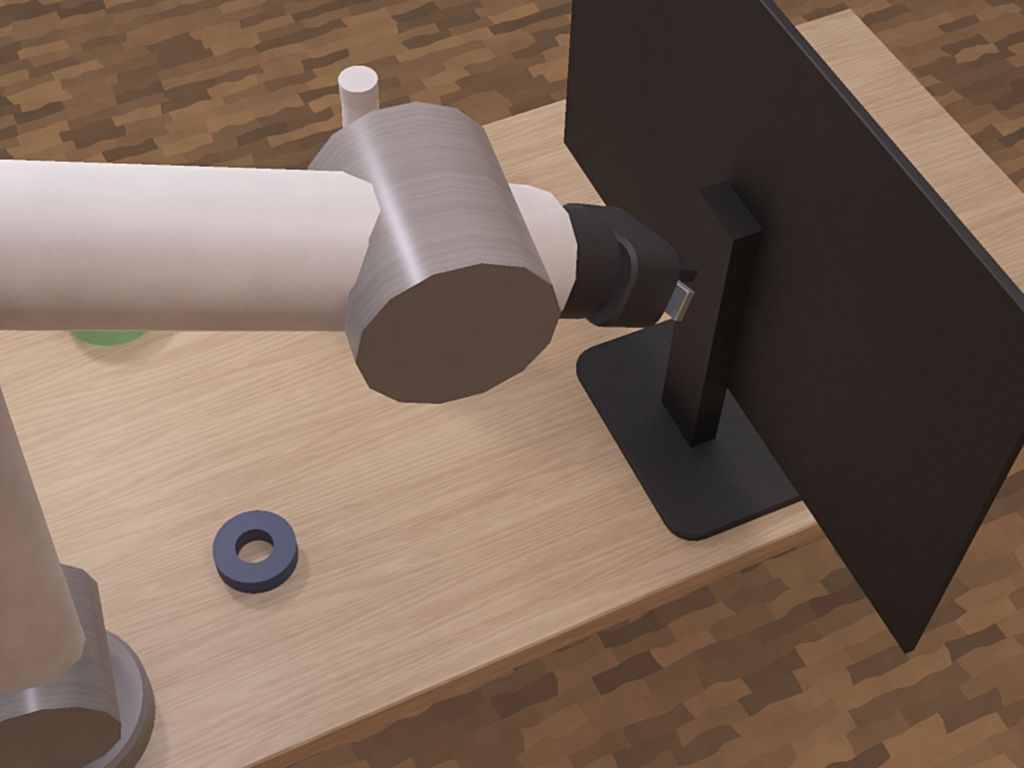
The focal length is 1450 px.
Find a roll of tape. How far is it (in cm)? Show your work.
Location: (264, 569)
Endpoints: (215, 561), (296, 541)
Apparent size = sqrt((296 - 215)^2 + (561 - 541)^2) = 83 px
Physical size: about 6.7 cm
Distance from the camera = focal length * physical size / apparent size = 1450 * 6.7 / 83 = 117.0 cm
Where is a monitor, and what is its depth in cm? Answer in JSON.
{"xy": [793, 300], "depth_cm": 105.5}
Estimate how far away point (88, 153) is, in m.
2.482
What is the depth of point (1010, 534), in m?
2.061
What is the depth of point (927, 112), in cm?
154.4
